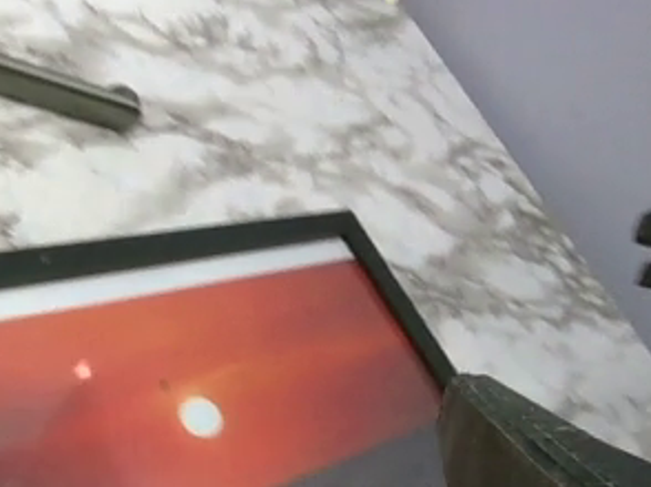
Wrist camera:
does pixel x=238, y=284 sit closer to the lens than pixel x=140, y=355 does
No

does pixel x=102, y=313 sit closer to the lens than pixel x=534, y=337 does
Yes

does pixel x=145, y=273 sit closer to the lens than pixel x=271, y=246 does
Yes

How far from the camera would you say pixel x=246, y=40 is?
30.6 inches

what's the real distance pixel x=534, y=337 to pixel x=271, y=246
10.8 inches

